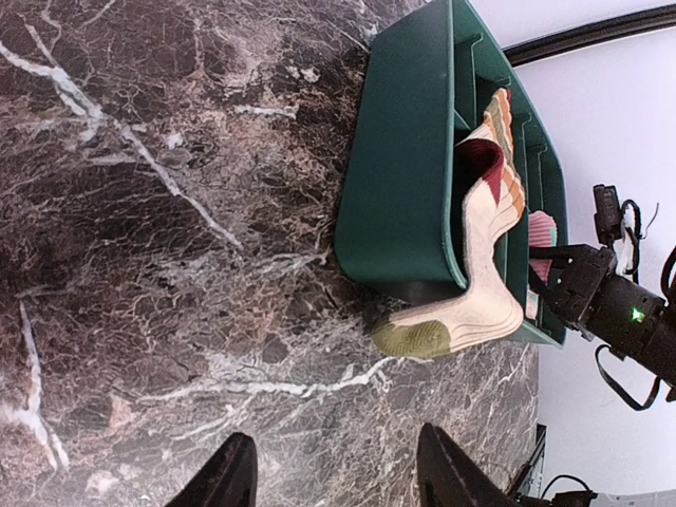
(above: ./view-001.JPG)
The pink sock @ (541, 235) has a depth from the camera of 31 centimeters.
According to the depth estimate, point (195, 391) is 15 centimeters from the camera.
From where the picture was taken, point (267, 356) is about 18 centimeters away.
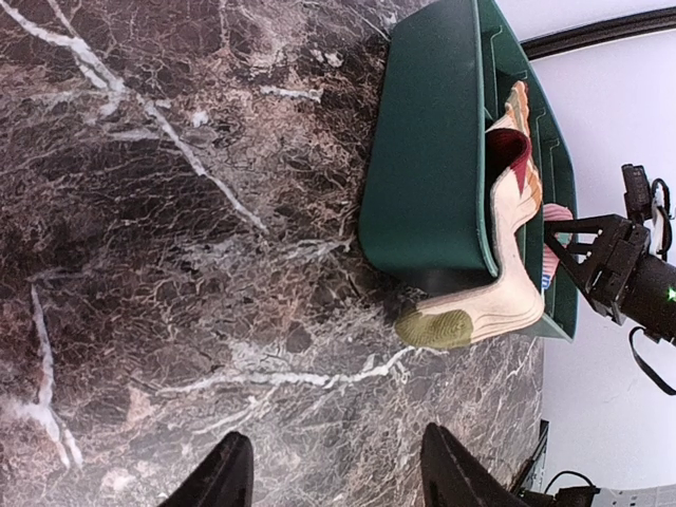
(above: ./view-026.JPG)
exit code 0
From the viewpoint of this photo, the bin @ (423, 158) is 18 centimeters away.
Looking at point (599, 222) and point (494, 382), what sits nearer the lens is point (599, 222).
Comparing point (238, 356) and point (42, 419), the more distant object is point (238, 356).
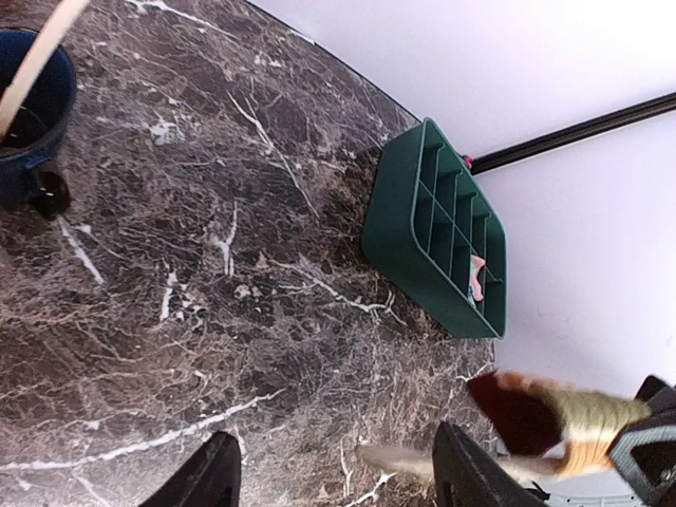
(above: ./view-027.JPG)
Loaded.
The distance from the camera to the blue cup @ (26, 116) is 19 centimeters.
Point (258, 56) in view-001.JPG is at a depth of 19 centimeters.
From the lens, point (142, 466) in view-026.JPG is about 12 centimeters away.
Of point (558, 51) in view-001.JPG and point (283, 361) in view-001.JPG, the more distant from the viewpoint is point (558, 51) in view-001.JPG.
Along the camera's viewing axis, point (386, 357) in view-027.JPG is 44 centimeters out.
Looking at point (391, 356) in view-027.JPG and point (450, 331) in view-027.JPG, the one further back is point (450, 331) in view-027.JPG.
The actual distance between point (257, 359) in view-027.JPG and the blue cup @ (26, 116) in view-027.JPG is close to 28 centimeters.
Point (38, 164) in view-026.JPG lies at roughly 10 centimeters from the camera.
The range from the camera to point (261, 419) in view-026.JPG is 16 centimeters.
